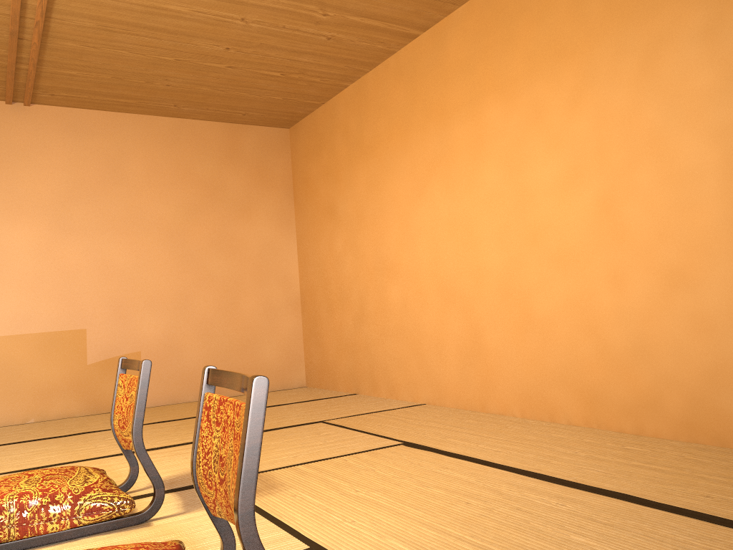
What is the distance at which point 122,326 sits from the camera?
207 inches

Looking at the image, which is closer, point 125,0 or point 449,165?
point 125,0

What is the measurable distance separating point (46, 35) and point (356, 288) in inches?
108

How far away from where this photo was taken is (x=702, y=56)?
262cm

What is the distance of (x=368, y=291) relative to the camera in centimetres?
500

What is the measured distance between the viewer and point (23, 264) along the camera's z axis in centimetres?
493

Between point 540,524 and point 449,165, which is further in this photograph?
point 449,165

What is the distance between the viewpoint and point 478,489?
7.37ft

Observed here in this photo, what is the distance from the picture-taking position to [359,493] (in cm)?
231

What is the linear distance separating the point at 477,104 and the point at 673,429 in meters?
2.12

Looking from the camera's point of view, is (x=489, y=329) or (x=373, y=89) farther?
(x=373, y=89)

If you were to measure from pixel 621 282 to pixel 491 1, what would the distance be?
6.03ft

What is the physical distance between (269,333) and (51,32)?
3.02 meters

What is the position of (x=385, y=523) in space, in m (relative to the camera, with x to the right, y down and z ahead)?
(0.06, 0.73, 1.95)

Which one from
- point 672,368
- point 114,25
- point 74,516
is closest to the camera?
point 74,516

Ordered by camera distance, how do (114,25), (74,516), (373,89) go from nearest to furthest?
1. (74,516)
2. (114,25)
3. (373,89)

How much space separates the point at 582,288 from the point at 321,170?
302cm

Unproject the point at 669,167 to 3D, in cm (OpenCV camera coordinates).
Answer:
(132, -52, 277)

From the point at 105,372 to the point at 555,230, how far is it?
375cm

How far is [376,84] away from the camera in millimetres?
4787

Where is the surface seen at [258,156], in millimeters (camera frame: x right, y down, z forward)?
(-1023, -1237, 5987)

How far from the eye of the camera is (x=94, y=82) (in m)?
4.70

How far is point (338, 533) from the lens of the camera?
1.90 meters
